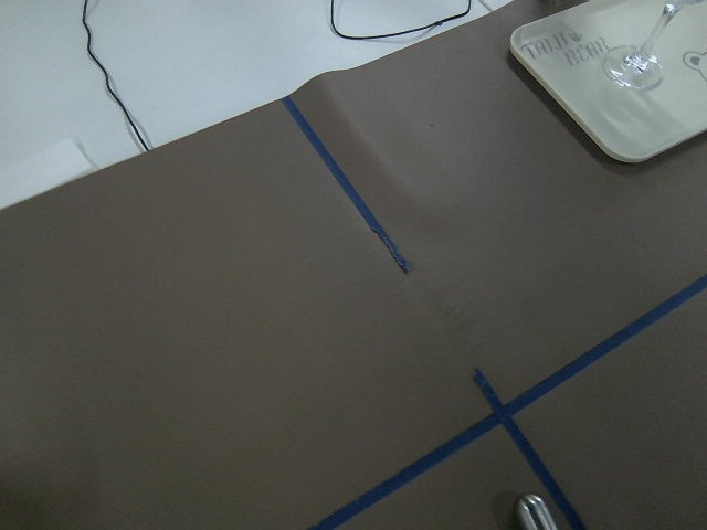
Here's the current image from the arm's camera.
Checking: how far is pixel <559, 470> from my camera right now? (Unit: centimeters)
Pixel <559, 470> has a depth from the camera of 39.7cm.
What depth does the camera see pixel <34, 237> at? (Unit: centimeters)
The camera sees pixel <34, 237> at a depth of 47.5cm.
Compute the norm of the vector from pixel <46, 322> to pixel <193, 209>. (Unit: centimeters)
Measured point to point, pixel <46, 322> and pixel <193, 209> are 16.0cm apart.
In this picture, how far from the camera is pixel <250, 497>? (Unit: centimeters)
The depth of pixel <250, 497> is 38.2cm.
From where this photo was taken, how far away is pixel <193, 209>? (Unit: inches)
The camera sees pixel <193, 209> at a depth of 19.4in.
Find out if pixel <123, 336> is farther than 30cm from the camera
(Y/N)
Y.
